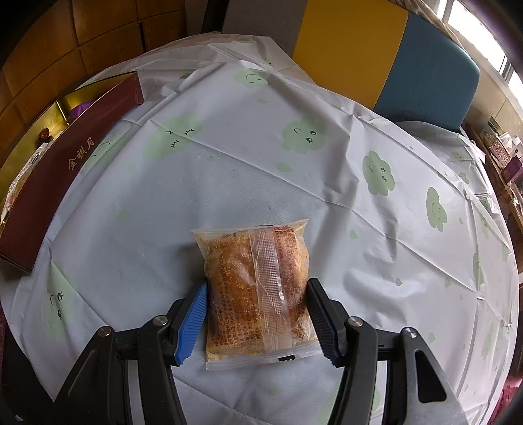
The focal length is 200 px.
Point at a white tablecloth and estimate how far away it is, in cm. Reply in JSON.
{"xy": [261, 157], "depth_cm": 17.0}
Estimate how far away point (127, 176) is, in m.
0.146
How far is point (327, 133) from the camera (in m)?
0.193
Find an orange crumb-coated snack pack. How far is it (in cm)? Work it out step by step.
Pixel: (255, 288)
Endpoints: (208, 299), (305, 289)
Size in the image = √((305 − 208)² + (299 − 289)²) = 98 px
Real size ≈ 5.5 cm
Distance from the camera = focal length × real size ÷ size in the image = 200 × 5.5 ÷ 98 = 11.2 cm
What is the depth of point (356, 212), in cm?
15.4
